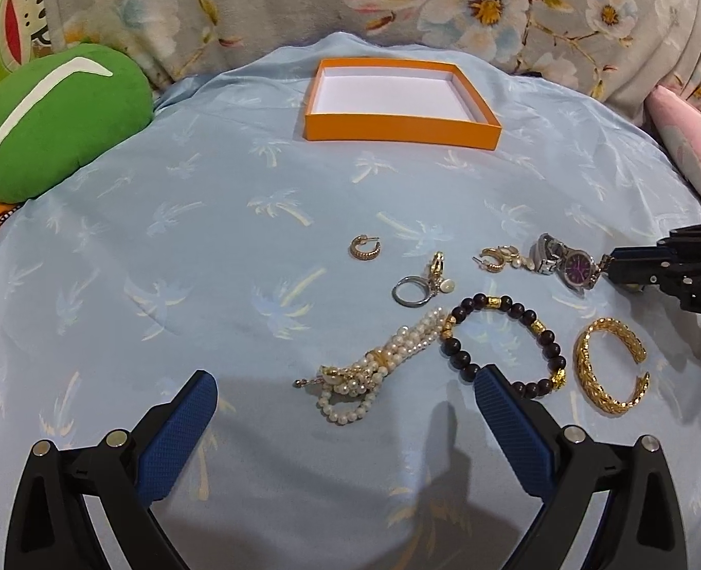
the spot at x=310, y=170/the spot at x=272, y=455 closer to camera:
The spot at x=272, y=455.
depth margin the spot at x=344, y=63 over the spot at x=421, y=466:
28 centimetres.
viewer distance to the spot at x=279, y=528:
9 centimetres.
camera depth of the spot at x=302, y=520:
9 centimetres.
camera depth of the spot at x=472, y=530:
9 centimetres.
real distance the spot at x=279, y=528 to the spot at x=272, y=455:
3 centimetres.
